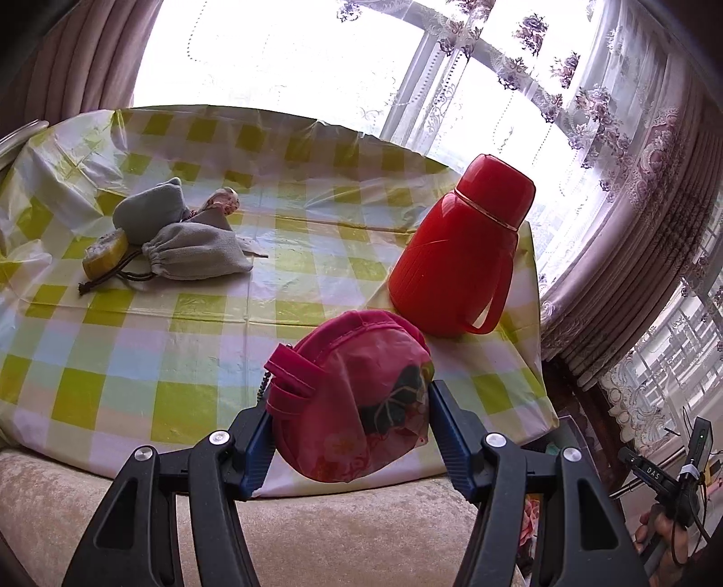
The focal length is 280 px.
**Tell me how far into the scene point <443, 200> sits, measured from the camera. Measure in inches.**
11.9in

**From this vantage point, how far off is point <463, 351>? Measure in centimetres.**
35.0cm

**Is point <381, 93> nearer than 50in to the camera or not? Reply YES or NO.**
YES

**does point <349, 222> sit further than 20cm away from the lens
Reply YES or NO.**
YES

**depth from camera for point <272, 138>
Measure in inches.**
19.0in

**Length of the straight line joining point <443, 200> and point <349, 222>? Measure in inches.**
9.2in

